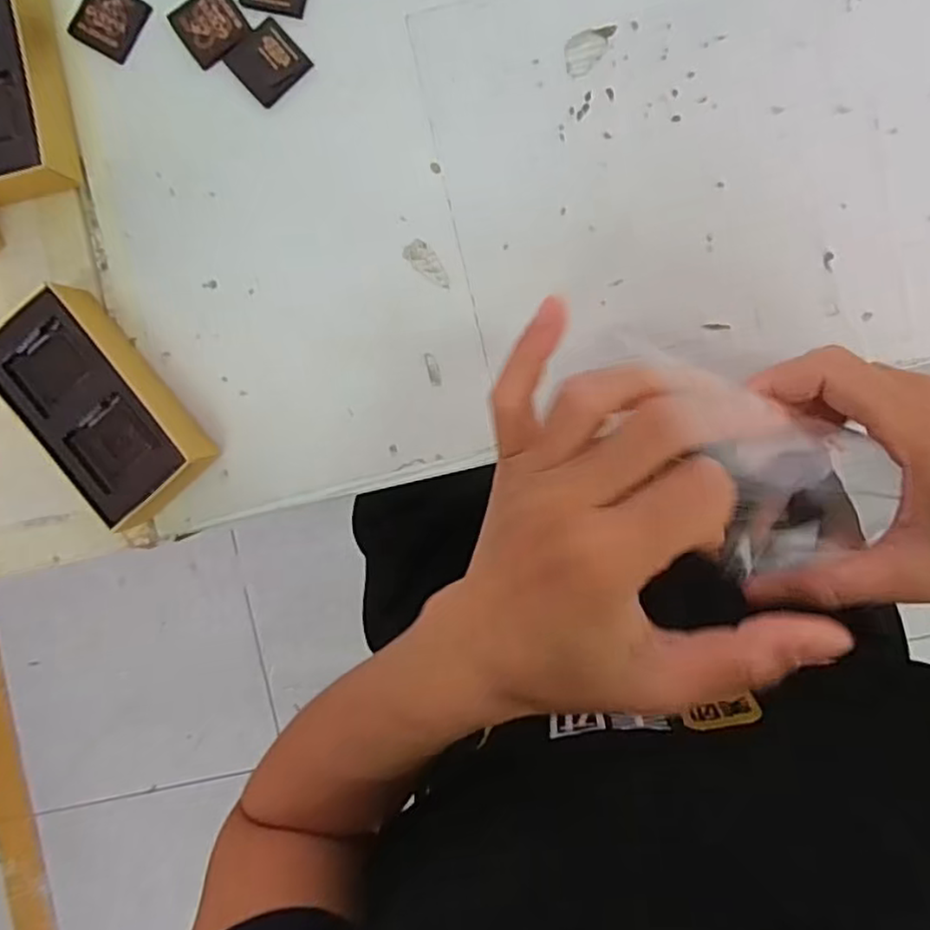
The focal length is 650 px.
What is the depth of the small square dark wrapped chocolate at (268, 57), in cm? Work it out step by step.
Edge pixels: (241, 38), (289, 90)
Real size ≈ 3.7 cm
Apparent size = sqrt((289 - 241)^2 + (90 - 38)^2) = 71 px
Depth = focal length * real size / apparent size = 650 * 3.7 / 71 = 33.9 cm
